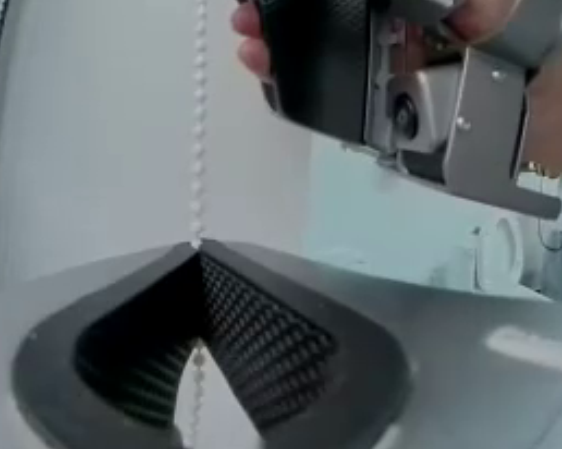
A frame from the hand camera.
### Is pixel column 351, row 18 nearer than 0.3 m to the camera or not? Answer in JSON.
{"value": true}

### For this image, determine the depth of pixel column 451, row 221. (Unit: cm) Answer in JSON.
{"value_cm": 210.7}

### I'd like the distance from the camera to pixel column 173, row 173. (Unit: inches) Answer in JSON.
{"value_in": 8.3}

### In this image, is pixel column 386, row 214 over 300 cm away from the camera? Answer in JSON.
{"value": false}

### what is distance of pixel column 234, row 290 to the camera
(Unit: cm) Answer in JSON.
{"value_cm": 10.1}

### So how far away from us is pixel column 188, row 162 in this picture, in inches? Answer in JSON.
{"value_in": 8.3}

